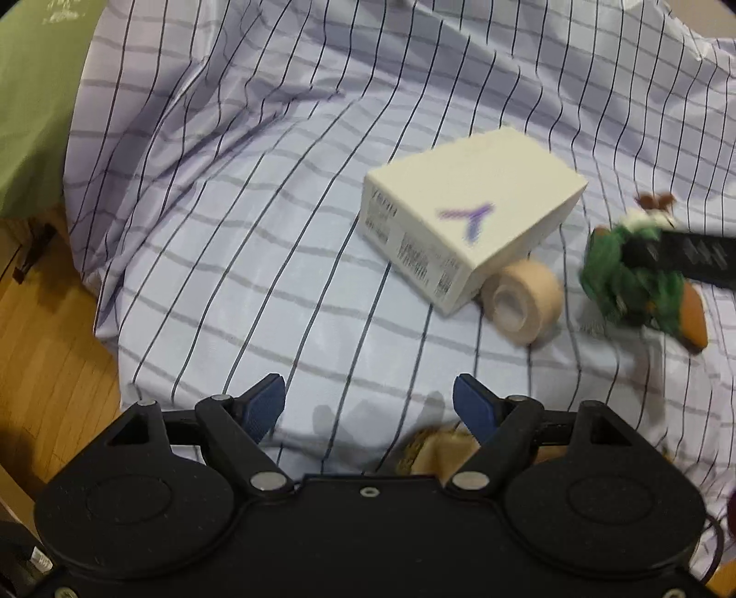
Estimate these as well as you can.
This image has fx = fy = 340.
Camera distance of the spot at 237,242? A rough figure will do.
23 centimetres
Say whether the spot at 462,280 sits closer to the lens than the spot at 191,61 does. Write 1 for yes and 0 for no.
1
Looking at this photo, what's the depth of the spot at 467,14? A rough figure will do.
29 centimetres
